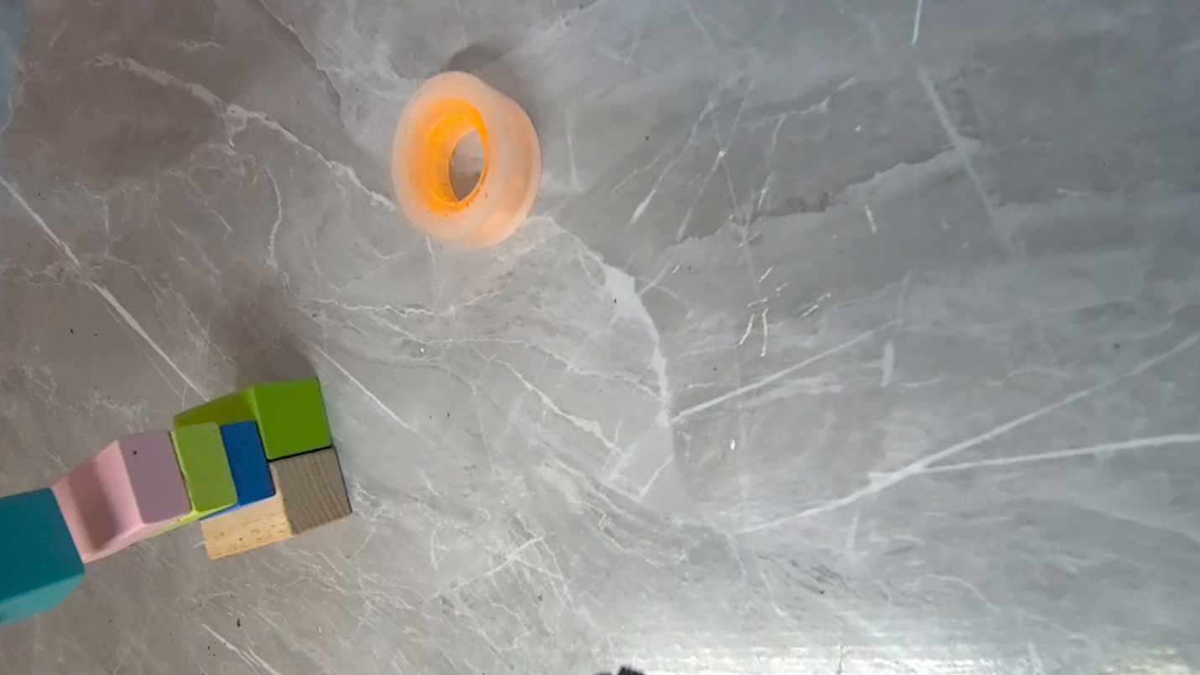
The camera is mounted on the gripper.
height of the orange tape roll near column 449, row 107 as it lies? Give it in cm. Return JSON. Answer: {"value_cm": 1.9}
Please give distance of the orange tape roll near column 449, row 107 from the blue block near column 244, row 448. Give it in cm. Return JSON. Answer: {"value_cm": 14.5}
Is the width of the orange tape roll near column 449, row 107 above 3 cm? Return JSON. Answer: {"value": true}
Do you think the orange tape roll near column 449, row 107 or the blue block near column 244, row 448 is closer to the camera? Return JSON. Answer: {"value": "orange tape roll"}
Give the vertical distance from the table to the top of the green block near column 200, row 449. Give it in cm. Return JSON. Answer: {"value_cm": 5.8}
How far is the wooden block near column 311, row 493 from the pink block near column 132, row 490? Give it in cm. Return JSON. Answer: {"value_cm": 6.1}
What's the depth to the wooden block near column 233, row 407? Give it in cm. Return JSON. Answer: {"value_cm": 23.2}
